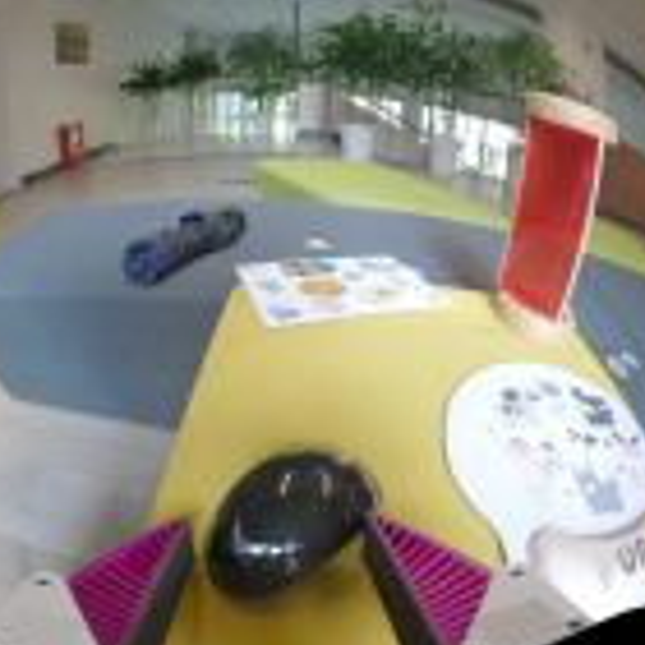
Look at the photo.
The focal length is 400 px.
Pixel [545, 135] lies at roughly 31.5 cm from the camera.
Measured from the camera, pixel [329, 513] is 16.5 cm away.
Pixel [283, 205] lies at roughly 87.8 cm from the camera.
